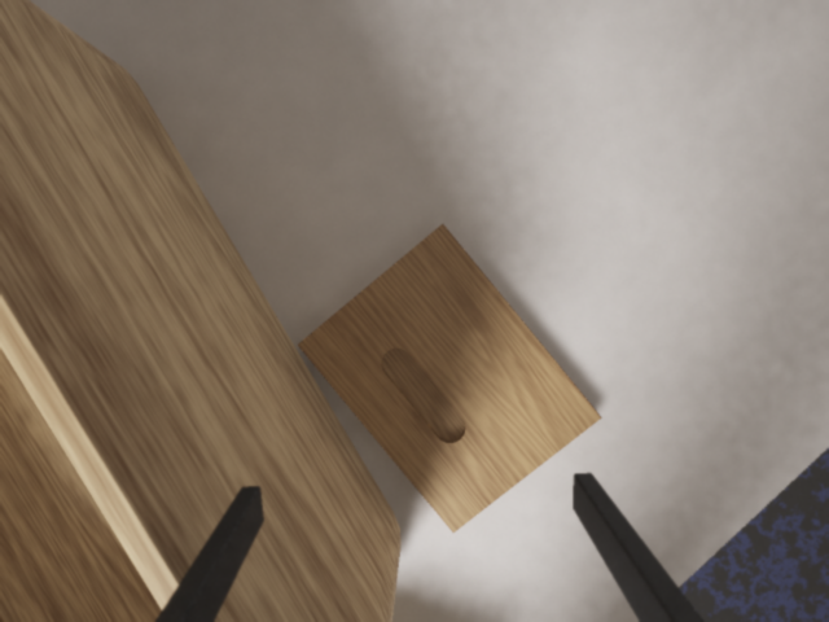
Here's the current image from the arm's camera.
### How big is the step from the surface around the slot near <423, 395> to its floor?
7 mm.

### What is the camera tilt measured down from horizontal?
86 deg.

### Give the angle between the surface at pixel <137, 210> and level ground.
90 deg.

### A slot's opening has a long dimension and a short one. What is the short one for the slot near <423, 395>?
19 mm.

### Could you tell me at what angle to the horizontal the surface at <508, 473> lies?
0 deg.

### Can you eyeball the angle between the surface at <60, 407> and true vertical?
89 deg.

